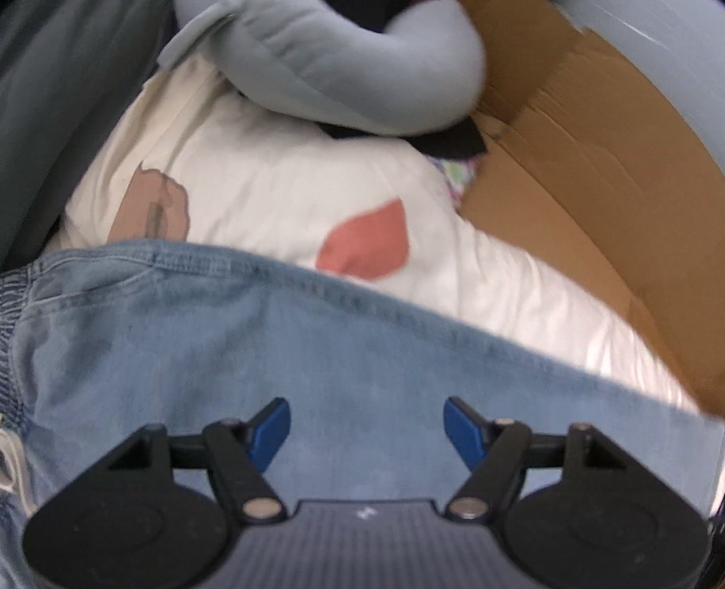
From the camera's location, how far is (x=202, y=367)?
7.87 inches

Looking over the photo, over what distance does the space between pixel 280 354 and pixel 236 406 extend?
0.044m

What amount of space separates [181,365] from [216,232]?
3.46 inches

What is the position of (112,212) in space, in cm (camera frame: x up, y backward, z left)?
(6.2, -20.3, 18.1)

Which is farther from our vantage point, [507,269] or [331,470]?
[507,269]

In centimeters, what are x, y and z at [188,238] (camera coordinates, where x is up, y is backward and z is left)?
(3.8, -21.1, 11.4)

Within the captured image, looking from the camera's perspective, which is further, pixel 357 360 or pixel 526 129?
pixel 526 129

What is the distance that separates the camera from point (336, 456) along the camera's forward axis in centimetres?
21.0

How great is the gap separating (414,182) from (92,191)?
246mm

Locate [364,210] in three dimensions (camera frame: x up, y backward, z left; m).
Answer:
(0.057, -0.236, -0.001)

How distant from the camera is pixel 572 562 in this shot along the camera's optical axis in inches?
1.47

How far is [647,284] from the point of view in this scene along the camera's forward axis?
0.378 metres

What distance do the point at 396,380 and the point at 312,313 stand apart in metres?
0.072

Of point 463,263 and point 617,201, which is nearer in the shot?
point 463,263

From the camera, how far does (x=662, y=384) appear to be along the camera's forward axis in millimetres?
311

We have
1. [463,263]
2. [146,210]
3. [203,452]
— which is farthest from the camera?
[463,263]

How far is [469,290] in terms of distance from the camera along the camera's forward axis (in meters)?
0.259

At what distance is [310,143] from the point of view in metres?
0.230

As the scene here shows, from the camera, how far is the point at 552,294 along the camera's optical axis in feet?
0.956

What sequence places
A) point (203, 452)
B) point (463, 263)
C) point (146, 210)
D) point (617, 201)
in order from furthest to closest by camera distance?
1. point (617, 201)
2. point (463, 263)
3. point (146, 210)
4. point (203, 452)

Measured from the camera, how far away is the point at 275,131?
22.6cm

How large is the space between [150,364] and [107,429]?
56 mm

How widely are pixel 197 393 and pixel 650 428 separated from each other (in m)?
0.460
